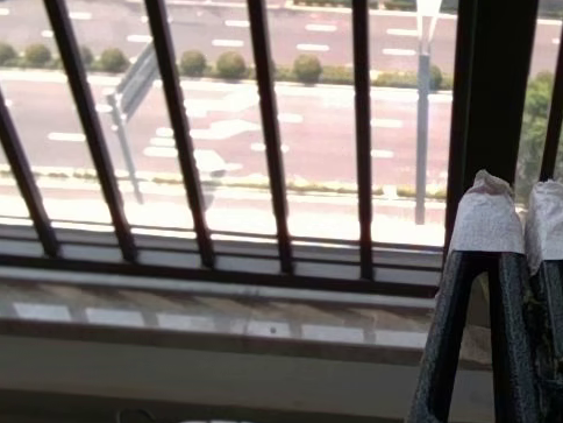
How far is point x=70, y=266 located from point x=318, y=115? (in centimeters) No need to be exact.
Straight line: 51 centimeters.
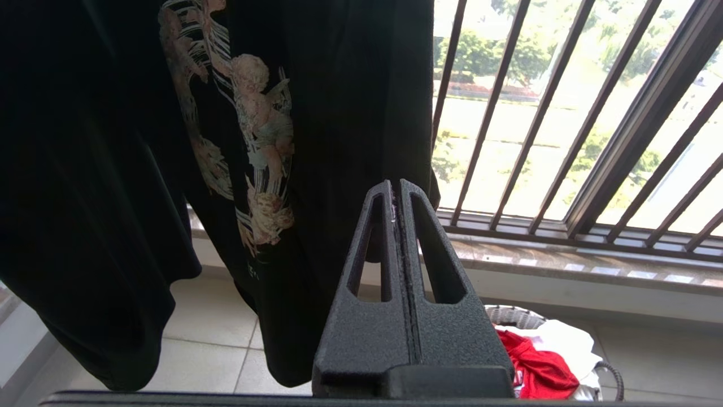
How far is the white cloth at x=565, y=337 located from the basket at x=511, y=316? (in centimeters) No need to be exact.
Straight line: 13 centimeters.
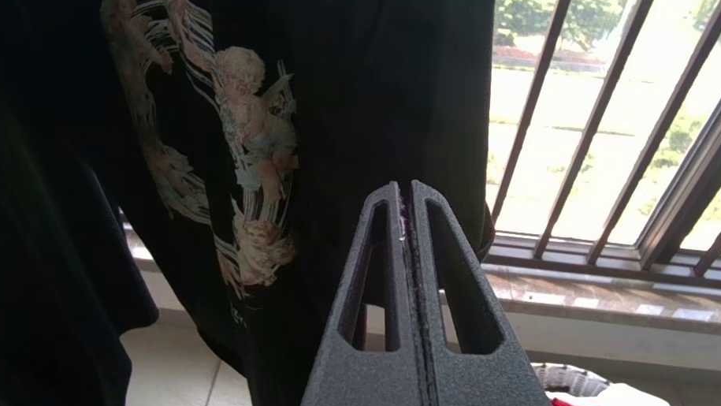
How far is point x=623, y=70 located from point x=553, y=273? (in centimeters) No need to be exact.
Straight line: 51 centimeters.
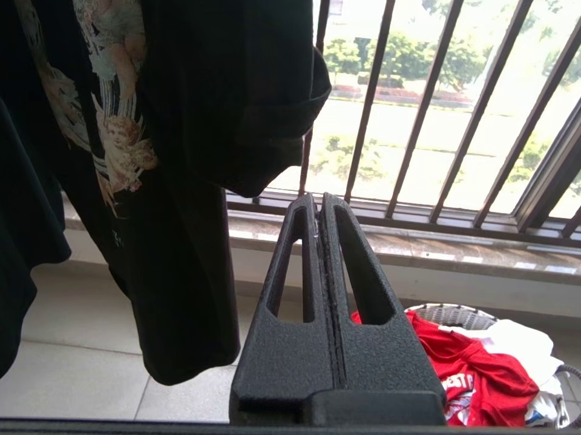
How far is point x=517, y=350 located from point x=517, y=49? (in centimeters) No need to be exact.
Straight line: 64 centimeters.
